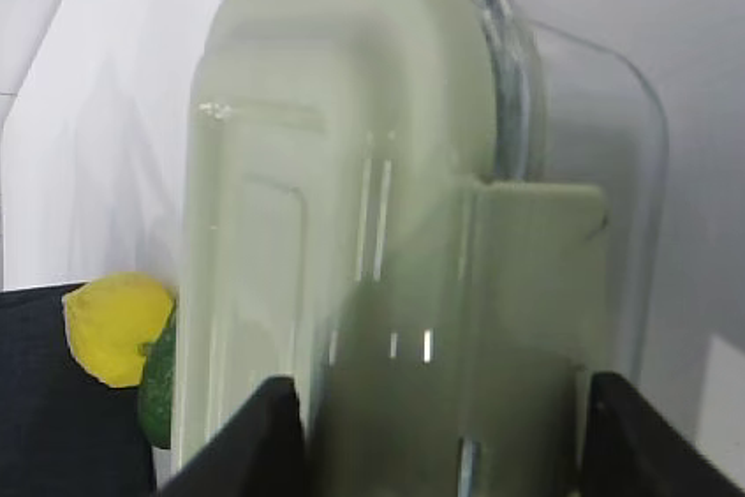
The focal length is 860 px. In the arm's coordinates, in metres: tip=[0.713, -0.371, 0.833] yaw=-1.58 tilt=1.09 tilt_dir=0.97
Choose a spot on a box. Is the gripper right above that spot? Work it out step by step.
Box: pixel (409, 323)
Going straight down, the gripper lands at: (439, 435)
Gap right in the image ≈ 0.016 m (as if seen from straight overhead; perspective puts the point's pixel left of the landing spot)
Gap up in the image ≈ 0.016 m
Image right, in the arm's axes = (cos(yaw), sin(yaw)) = (cos(-1.58), sin(-1.58)) = (-0.009, -1.000)
Image up, in the arm's axes = (-sin(yaw), cos(yaw)) = (1.000, -0.009)
Move = gap right * image right + gap up * image up = 0.016 * (-0.009, -1.000) + 0.016 * (1.000, -0.009) = (0.016, -0.016) m
New position = tip + move = (0.713, -0.371) + (0.016, -0.016) = (0.729, -0.387) m
Length of the move = sqrt(0.016^2 + (-0.016)^2) = 0.023 m
Lined up (within 0.02 m)? 0.023 >= 0.02, so no
